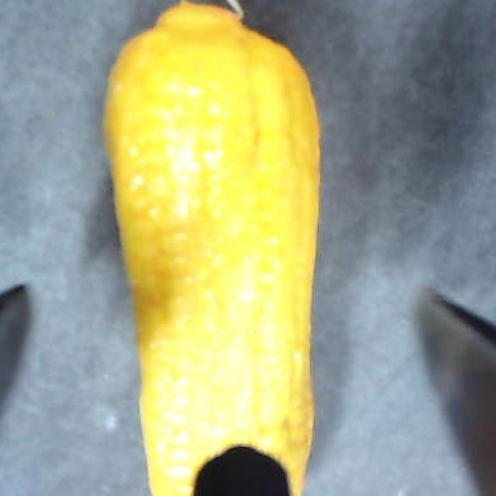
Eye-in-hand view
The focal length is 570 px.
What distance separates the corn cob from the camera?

roughly 10.6 centimetres

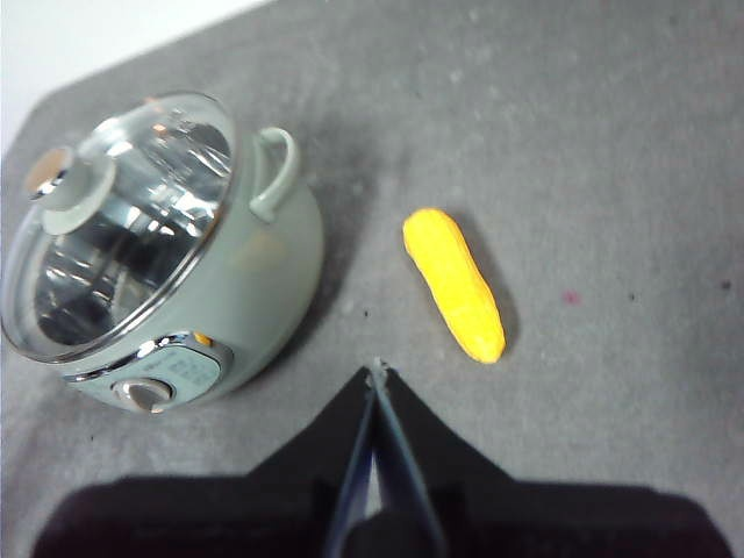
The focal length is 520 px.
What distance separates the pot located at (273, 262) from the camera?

roughly 39.2 centimetres

